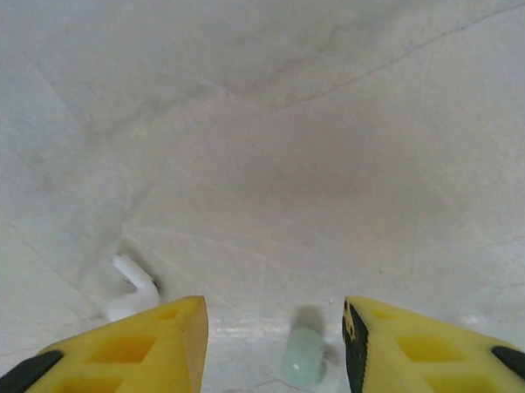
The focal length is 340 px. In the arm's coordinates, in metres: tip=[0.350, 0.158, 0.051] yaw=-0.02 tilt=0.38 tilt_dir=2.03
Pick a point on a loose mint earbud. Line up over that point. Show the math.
Loose mint earbud: pixel (304, 358)
Going straight down, the gripper lands at: (292, 263)
Gap right in the picture ≈ 0.005 m
Gap up in the picture ≈ -0.040 m
Picture right, in the arm's axes = (cos(yaw), sin(yaw)) = (cos(-0.02), sin(-0.02)) = (1.000, -0.020)
Picture up, in the arm's axes = (-sin(yaw), cos(yaw)) = (0.020, 1.000)
Move = gap right · picture right + gap up · picture up = 0.005 · (1.000, -0.020) + (-0.040) · (0.020, 1.000) = (0.004, -0.040) m
Target = tip + move = (0.350, 0.158) + (0.004, -0.040) = (0.354, 0.118) m
Length of the move = √(0.004² + (-0.040)²) = 0.040 m
Lined up before moving (within 0.02 m)? 0.040 ≥ 0.02, so no
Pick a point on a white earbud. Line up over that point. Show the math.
White earbud: pixel (144, 293)
Going straight down, the gripper lands at: (292, 263)
Gap right in the picture ≈ -0.060 m
Gap up in the picture ≈ -0.014 m
Picture right, in the arm's axes = (cos(yaw), sin(yaw)) = (cos(-0.02), sin(-0.02)) = (1.000, -0.020)
Picture up, in the arm's axes = (-sin(yaw), cos(yaw)) = (0.020, 1.000)
Move = gap right · picture right + gap up · picture up = -0.060 · (1.000, -0.020) + (-0.014) · (0.020, 1.000) = (-0.060, -0.013) m
Target = tip + move = (0.350, 0.158) + (-0.060, -0.013) = (0.290, 0.145) m
Length of the move = √((-0.060)² + (-0.013)²) = 0.061 m
Lined up before moving (within 0.02 m)? 0.061 ≥ 0.02, so no
